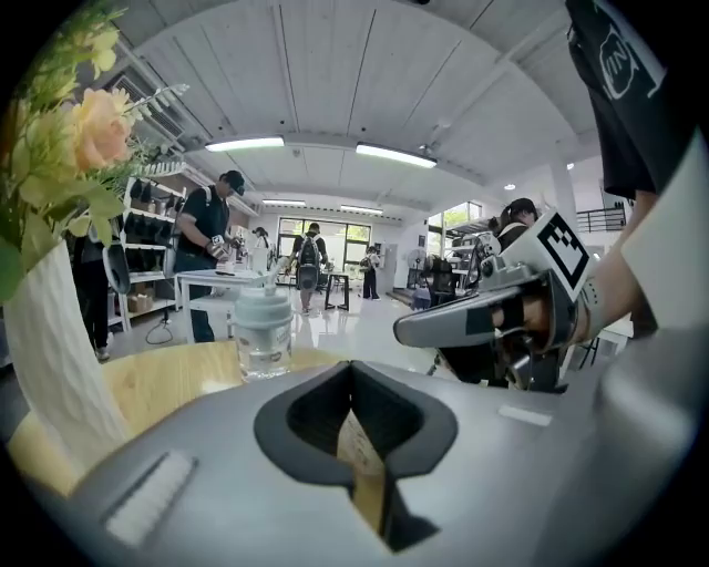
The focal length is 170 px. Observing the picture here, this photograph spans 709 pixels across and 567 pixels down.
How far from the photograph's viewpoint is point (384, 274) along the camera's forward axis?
5.217 metres

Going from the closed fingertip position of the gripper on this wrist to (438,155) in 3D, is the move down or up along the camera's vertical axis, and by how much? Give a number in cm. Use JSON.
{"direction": "up", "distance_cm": 219.1}

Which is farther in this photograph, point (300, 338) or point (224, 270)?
point (300, 338)

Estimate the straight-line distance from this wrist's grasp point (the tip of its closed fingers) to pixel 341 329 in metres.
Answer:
2.463

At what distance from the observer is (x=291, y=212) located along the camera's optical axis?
4.677m

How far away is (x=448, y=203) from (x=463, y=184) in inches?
42.81

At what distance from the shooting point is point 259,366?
22.7 cm

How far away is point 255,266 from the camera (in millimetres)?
1470

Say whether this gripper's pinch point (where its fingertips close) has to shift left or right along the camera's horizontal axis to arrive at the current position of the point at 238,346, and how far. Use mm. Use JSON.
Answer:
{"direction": "left", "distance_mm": 178}

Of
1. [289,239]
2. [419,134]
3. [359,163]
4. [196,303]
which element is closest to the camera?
[196,303]

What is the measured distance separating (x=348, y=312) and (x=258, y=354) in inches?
122.39

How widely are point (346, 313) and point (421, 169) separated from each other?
10.575 feet

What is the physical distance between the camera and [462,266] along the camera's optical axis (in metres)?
2.808

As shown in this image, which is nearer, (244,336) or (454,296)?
(244,336)

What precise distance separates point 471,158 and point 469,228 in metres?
1.311

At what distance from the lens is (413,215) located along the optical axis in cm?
480.8

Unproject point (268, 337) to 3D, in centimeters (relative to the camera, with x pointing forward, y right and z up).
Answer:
(22.7, -12.0, -8.5)

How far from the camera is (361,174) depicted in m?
3.256

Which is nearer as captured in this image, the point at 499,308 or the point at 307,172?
the point at 499,308

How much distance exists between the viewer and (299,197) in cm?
438.6

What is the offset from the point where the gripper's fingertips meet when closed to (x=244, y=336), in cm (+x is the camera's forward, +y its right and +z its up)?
(10.3, -16.1, -2.8)

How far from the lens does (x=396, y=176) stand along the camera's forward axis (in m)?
3.189

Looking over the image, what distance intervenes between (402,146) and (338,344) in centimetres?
316.7

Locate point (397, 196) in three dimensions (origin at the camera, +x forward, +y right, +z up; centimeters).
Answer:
(420.5, 130.6, 230.6)

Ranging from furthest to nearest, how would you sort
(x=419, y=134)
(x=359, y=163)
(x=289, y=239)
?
(x=289, y=239) → (x=359, y=163) → (x=419, y=134)

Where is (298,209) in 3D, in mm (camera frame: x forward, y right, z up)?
(4690, -1533, 2128)

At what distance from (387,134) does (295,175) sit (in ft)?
7.526
